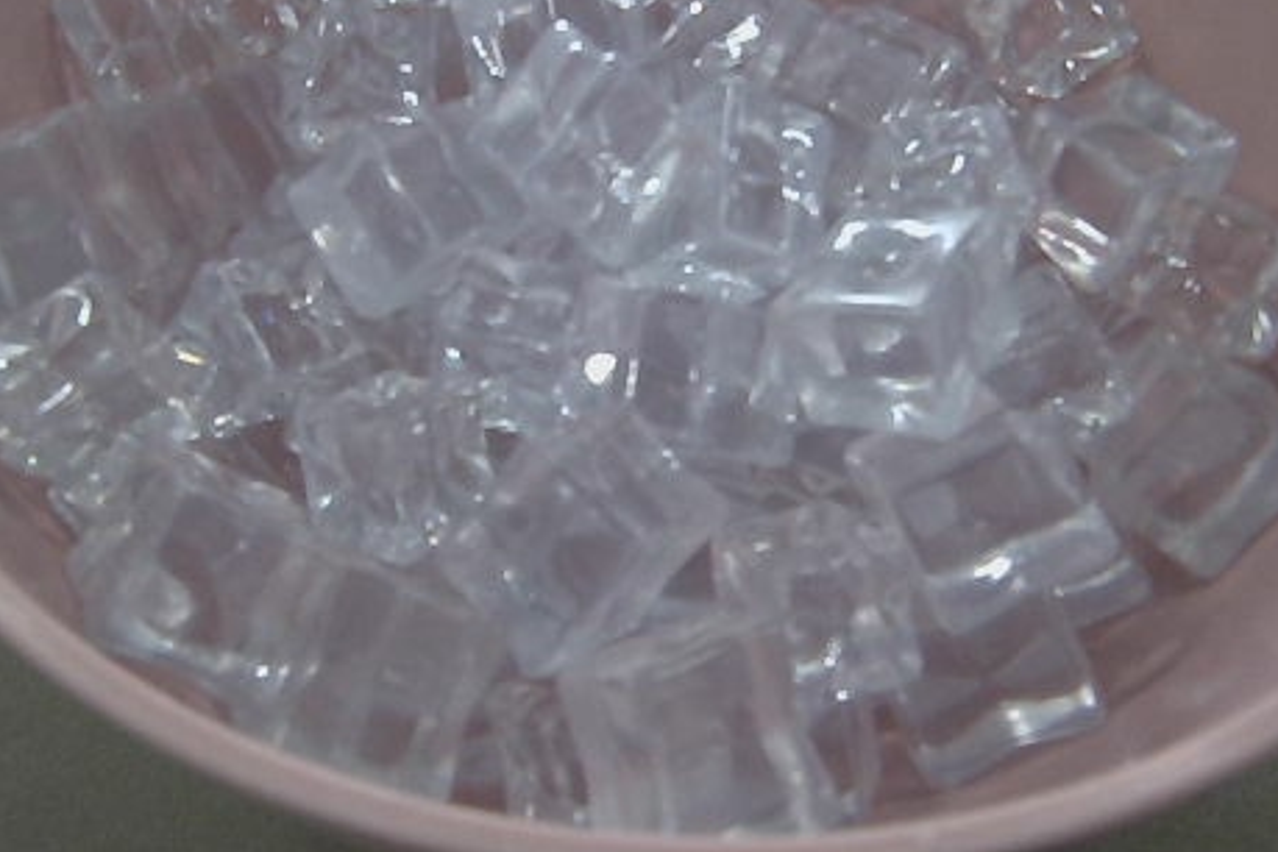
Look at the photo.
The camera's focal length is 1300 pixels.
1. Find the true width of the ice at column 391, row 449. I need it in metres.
0.023 meters
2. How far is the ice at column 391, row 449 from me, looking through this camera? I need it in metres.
0.162 meters
